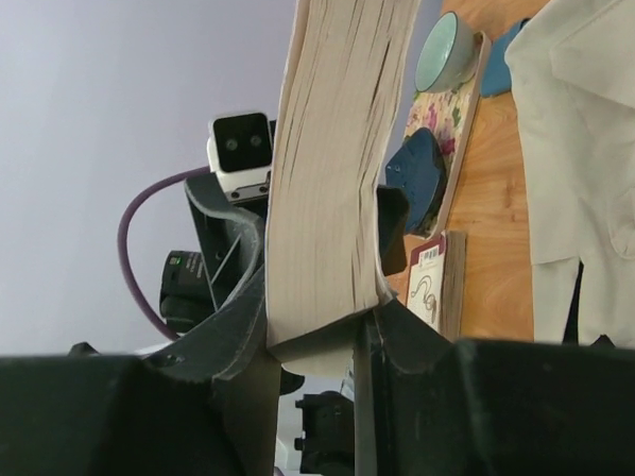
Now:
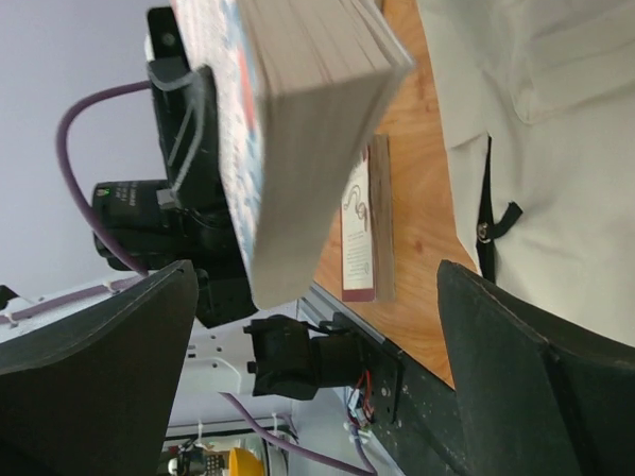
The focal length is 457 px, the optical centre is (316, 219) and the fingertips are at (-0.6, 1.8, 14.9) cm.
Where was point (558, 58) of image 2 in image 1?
out of view
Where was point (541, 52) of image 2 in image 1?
out of view
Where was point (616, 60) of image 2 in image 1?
out of view
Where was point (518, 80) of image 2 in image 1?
[619, 216]
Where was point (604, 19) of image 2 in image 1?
out of view
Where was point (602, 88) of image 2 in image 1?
out of view
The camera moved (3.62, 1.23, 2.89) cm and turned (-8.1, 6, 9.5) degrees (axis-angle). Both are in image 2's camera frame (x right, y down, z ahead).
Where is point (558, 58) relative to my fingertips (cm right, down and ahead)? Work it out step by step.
In image 1: out of view, so can't triangulate
Estimated depth ≈ 25.6 cm
Right of the camera ≈ 13.7 cm
Down from the camera ≈ -9.1 cm
Offset = (right, down, depth) - fingertips = (13.7, -9.1, 25.6) - (-0.6, 1.8, 14.9) = (14.3, -10.9, 10.7) cm
If I closed now, would that point be between the fingertips? no
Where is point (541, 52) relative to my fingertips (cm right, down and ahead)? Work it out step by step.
In image 1: out of view, so can't triangulate
Estimated depth ≈ 26.3 cm
Right of the camera ≈ 13.1 cm
Down from the camera ≈ -9.7 cm
Offset = (right, down, depth) - fingertips = (13.1, -9.7, 26.3) - (-0.6, 1.8, 14.9) = (13.7, -11.5, 11.4) cm
If I closed now, would that point be between the fingertips? no
